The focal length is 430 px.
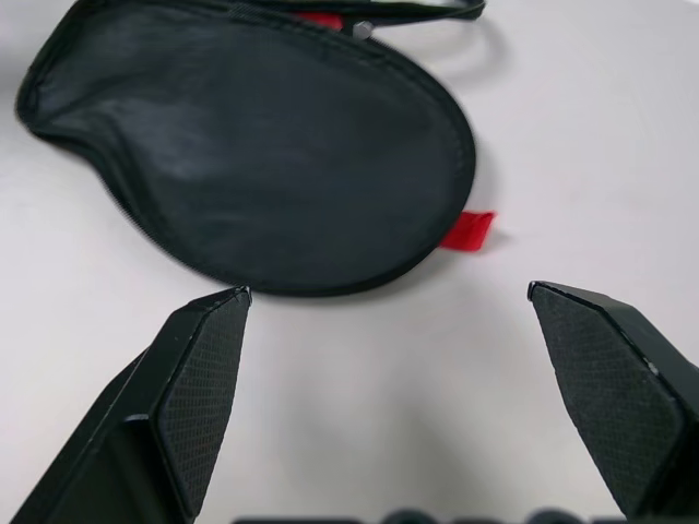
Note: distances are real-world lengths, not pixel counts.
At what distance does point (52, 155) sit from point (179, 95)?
0.07 metres

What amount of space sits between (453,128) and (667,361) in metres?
0.18

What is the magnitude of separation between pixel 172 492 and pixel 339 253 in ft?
0.44

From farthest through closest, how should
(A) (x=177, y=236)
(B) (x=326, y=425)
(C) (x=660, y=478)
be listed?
(A) (x=177, y=236) → (B) (x=326, y=425) → (C) (x=660, y=478)

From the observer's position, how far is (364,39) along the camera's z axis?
0.24m

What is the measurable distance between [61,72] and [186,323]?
240 millimetres

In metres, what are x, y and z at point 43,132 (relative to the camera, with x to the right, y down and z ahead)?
(-0.158, -0.068, 0.225)

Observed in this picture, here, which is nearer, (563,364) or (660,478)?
(660,478)

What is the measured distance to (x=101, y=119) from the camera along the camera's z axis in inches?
8.94

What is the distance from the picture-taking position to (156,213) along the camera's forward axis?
0.20 meters

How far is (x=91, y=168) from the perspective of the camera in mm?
222

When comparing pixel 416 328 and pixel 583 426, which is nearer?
pixel 583 426

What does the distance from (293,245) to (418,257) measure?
56mm

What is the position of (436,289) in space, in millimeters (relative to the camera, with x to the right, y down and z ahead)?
(40, 12, 188)

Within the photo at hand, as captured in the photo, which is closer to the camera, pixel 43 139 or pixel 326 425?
pixel 326 425

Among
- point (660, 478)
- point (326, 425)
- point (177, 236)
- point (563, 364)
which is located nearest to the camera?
point (660, 478)

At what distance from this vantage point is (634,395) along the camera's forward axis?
0.07m

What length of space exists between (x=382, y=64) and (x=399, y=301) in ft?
0.45

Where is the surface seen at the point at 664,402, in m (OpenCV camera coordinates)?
(0.045, 0.020, 0.061)

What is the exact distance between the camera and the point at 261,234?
0.20 metres

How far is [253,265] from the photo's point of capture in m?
0.19

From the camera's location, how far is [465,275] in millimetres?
194

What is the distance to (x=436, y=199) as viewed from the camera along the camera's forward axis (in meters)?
0.21
